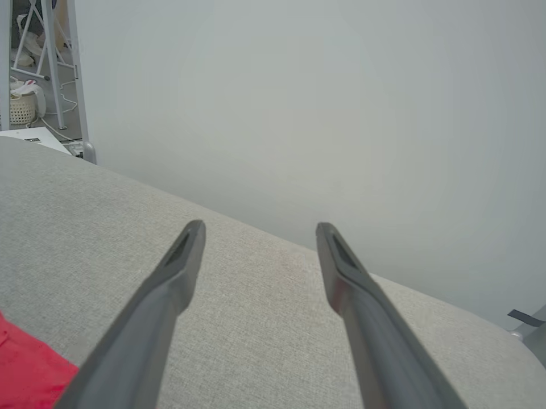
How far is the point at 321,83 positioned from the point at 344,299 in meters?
0.457

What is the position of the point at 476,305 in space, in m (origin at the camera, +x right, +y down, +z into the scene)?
(0.409, 0.203, 0.586)

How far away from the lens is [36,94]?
1064 millimetres

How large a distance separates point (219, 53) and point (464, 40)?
1.248 ft

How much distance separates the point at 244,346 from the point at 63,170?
389 mm

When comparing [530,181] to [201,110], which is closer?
[530,181]

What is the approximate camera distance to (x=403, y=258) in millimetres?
579

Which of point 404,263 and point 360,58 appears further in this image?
point 404,263

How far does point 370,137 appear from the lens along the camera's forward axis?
0.489 meters

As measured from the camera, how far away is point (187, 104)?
567mm

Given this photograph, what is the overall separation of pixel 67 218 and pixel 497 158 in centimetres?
62.9

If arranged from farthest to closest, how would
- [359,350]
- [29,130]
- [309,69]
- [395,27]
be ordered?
1. [29,130]
2. [309,69]
3. [395,27]
4. [359,350]

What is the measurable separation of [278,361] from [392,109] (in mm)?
402

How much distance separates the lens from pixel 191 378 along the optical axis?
0.769 ft

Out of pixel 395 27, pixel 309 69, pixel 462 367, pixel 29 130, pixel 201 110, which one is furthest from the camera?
pixel 29 130

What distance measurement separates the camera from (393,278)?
1.993ft

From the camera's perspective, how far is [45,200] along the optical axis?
350 mm

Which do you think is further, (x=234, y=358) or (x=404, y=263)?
(x=404, y=263)

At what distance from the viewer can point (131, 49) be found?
0.554 m

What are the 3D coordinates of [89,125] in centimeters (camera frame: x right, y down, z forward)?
(-47.6, -20.5, 68.1)

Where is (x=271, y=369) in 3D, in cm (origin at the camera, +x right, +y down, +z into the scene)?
(-0.2, 15.4, 26.1)

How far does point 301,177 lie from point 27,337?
1.531 ft

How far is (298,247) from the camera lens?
0.427m
